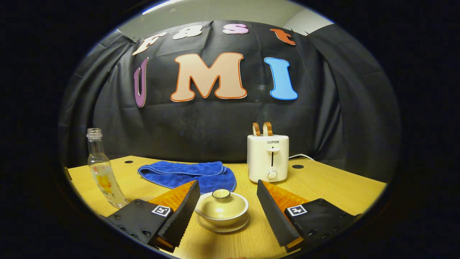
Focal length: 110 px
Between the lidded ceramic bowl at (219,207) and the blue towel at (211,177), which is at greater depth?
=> blue towel
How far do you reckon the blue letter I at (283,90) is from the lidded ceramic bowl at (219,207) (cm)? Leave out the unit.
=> 63.7
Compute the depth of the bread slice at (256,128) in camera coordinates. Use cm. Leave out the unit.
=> 42.3
